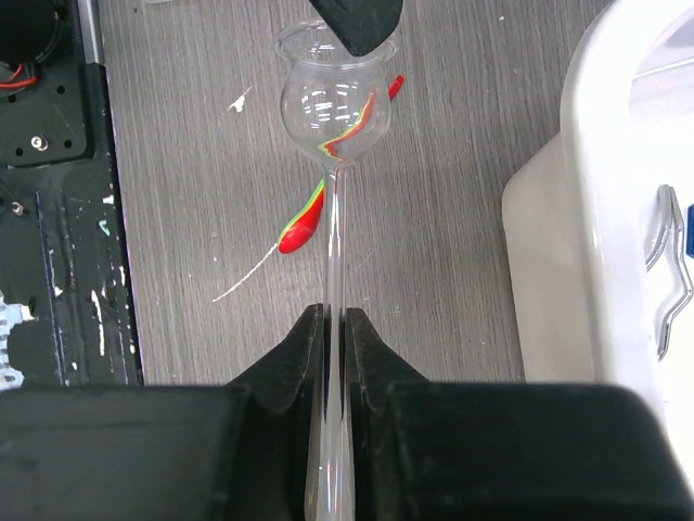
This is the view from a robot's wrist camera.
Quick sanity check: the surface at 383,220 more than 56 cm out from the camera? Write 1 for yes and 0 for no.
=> 0
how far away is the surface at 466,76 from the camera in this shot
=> It's roughly 28.6 cm from the lens.
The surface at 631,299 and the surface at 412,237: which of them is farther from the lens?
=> The surface at 412,237 is more distant.
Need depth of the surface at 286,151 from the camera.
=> Depth: 30.2 cm.
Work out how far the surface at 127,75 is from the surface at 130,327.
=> Roughly 18.8 cm in a straight line.
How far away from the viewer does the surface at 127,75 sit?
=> Depth: 31.4 cm.
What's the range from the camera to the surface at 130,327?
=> That's 31.9 cm.
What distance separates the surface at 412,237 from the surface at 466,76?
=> It comes to 11.4 cm.
